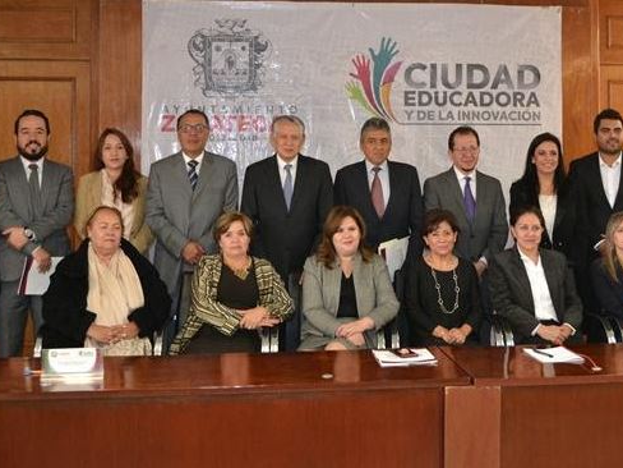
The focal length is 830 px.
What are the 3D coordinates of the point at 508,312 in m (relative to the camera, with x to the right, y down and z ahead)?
(0.94, 0.37, 3.88)

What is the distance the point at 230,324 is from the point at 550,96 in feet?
10.5

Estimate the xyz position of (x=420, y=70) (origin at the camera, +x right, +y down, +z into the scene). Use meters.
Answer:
(0.76, -1.13, 5.70)

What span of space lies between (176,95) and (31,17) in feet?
3.71

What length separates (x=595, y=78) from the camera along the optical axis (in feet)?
19.3

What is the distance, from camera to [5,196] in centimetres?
442

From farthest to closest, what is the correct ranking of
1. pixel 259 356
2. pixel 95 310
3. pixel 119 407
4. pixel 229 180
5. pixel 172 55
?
pixel 172 55 → pixel 229 180 → pixel 95 310 → pixel 259 356 → pixel 119 407

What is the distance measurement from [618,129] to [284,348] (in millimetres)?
2218

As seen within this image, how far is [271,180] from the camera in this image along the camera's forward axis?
176 inches

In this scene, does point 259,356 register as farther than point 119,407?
Yes

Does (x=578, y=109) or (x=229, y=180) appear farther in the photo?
(x=578, y=109)

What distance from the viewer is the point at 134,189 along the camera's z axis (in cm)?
449

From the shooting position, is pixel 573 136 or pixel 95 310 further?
pixel 573 136

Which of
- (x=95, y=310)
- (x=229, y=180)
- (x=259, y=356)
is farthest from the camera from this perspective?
(x=229, y=180)

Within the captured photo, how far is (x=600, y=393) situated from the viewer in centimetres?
242

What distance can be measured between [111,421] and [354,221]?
5.85ft

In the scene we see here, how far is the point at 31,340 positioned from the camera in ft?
19.1

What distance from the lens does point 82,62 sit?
5694 millimetres

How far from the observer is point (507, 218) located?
16.3ft

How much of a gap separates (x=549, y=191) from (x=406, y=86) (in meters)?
1.58

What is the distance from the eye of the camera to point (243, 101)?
563 centimetres

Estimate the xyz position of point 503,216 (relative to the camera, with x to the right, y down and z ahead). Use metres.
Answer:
(1.06, -0.10, 4.52)

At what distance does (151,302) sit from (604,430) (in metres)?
2.15
